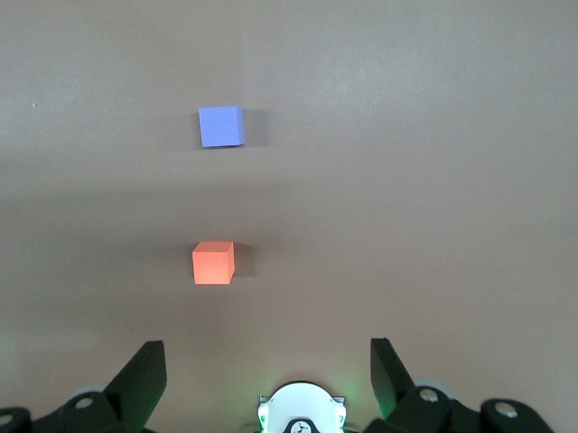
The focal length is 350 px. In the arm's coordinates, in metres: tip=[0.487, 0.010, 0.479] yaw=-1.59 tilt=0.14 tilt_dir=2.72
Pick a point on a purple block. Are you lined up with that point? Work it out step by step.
Purple block: pixel (220, 127)
Where the gripper would land: (297, 186)
Gap right in the picture ≈ -0.117 m
Gap up in the picture ≈ 0.103 m
Picture right, in the arm's axes = (cos(yaw), sin(yaw)) = (cos(-1.59), sin(-1.59)) = (-0.019, -1.000)
Picture up, in the arm's axes = (-sin(yaw), cos(yaw)) = (1.000, -0.019)
Move = gap right · picture right + gap up · picture up = -0.117 · (-0.019, -1.000) + 0.103 · (1.000, -0.019) = (0.105, 0.115) m
Target = tip + move = (0.487, 0.010) + (0.105, 0.115) = (0.592, 0.125) m
Distance to move = √(0.105² + 0.115²) = 0.156 m
Lined up (within 0.02 m)? 0.156 ≥ 0.02, so no
